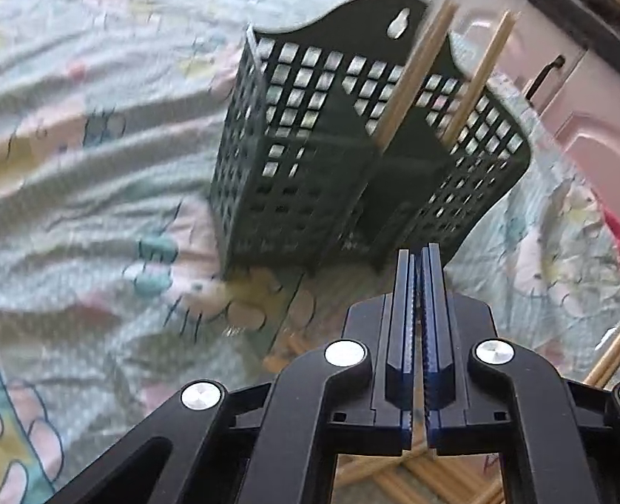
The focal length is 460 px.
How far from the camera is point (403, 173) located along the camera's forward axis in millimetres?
241

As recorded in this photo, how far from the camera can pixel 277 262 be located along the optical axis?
281 mm

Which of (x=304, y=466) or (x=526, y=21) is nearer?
(x=304, y=466)

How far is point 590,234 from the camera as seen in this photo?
1.432 ft

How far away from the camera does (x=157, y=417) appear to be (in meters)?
0.071

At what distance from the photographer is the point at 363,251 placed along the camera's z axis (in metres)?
0.300

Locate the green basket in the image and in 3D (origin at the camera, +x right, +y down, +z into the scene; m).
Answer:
[338, 145], at (0.013, -0.050, 0.209)

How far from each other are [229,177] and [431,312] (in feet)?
0.585

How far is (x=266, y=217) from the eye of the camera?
242 millimetres

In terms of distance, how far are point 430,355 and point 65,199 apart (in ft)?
0.813

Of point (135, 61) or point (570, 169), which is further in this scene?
point (570, 169)

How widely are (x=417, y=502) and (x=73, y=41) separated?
1.402ft

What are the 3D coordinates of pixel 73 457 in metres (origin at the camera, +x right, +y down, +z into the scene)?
(-0.112, 0.098, 0.174)

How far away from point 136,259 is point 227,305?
0.058 meters

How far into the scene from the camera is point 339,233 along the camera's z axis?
273mm

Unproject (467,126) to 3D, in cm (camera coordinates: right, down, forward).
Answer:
(11.0, -8.7, 29.8)

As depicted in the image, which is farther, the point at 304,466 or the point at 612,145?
the point at 612,145

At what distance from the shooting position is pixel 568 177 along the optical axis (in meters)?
0.495
